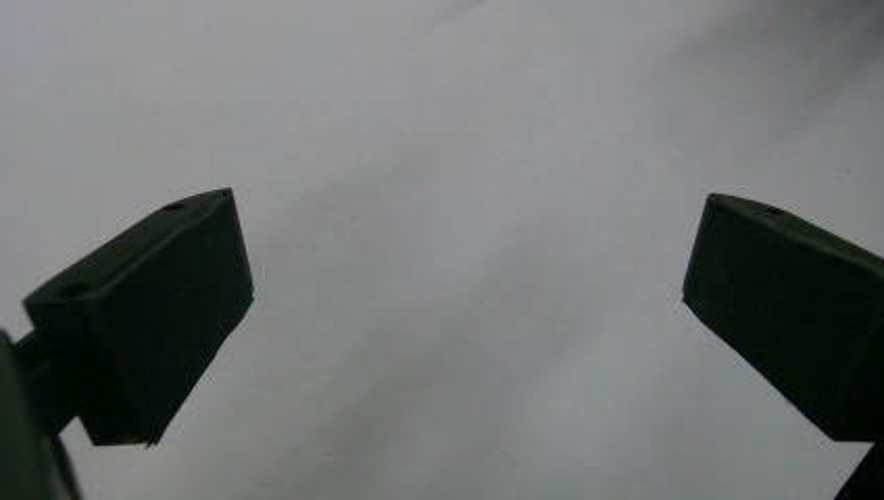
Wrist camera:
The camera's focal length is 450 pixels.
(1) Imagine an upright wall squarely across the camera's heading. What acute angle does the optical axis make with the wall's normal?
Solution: About 62°
